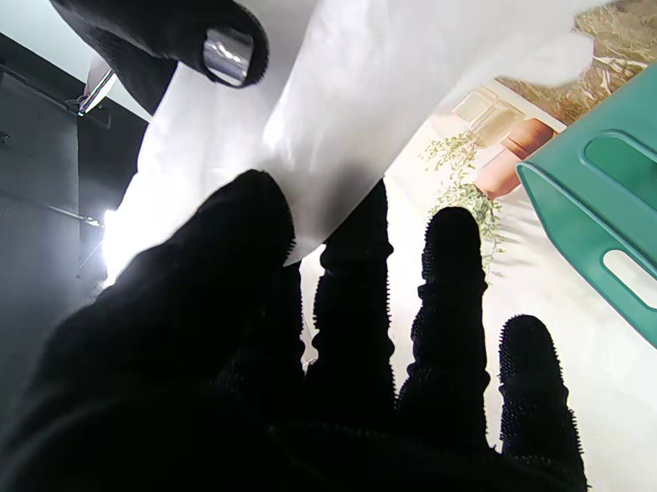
Q: Is the separation between the surface at (x=540, y=253) and the camera under 50 inches?
A: yes
Q: How far away from the viewer does the surface at (x=18, y=195) sit (inches)?
A: 104.3
Q: Can you tell how far the container located at (x=653, y=197) is from the camera (inches)?
A: 8.5
Q: Quick one: depth of the surface at (x=428, y=199) (inches)?
A: 30.7
Q: Which has the larger distance to the camera, the surface at (x=581, y=301) or the surface at (x=553, y=124)?
A: surface at (x=553, y=124)
Q: what's the real distance the surface at (x=540, y=253) to the container located at (x=653, y=197)
(Unit: inches)
A: 16.2
Q: Depth difference? the surface at (x=86, y=221) vs. the surface at (x=584, y=353). (Unit: inches)
A: 91.9
